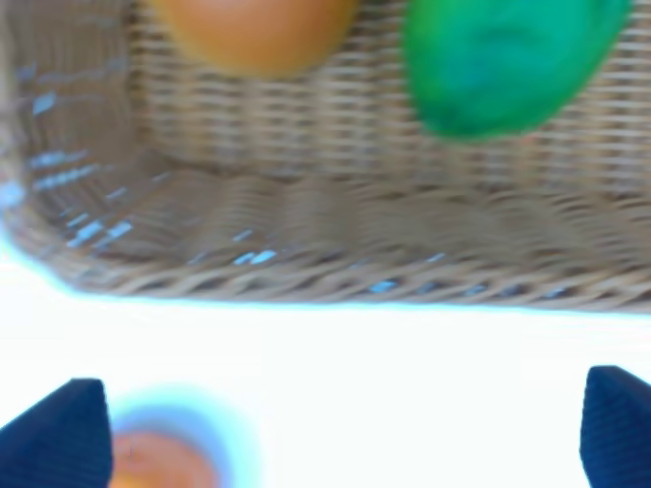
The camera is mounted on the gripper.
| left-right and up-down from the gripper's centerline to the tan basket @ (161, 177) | Left: 5.9 cm / up: 1.6 cm. |
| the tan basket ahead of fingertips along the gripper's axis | 10.4 cm. |
